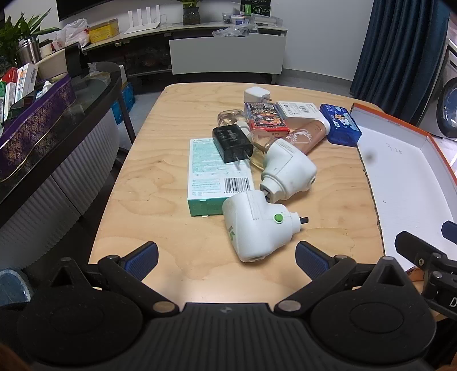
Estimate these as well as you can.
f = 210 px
Reading the photo row by row from the bottom, which of the copper tube or the green button located at (279, 218) would you reach first?
the green button
Would you be wrong to say the blue tin located at (339, 123) is in neither the centre nor the right of the picture?
yes
